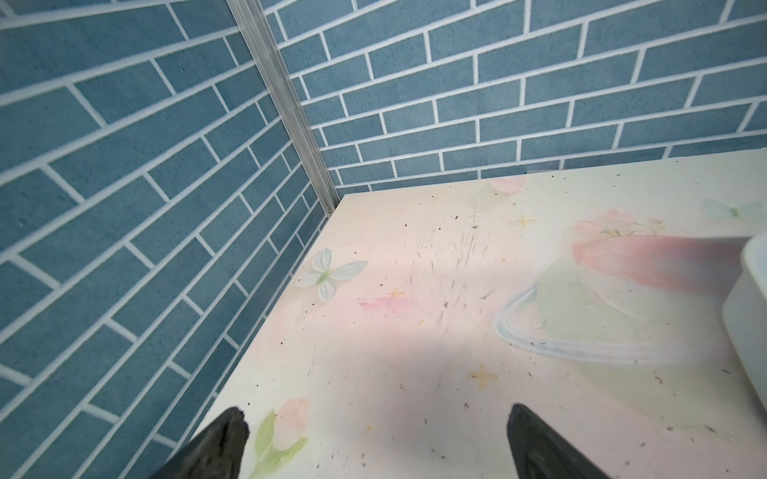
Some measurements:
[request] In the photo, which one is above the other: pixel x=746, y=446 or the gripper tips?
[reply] The gripper tips.
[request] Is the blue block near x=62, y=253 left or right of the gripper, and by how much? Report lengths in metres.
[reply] Left: 0.28 m.
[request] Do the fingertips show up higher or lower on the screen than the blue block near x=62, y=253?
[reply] Lower.
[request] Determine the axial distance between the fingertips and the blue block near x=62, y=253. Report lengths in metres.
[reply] About 0.16 m.
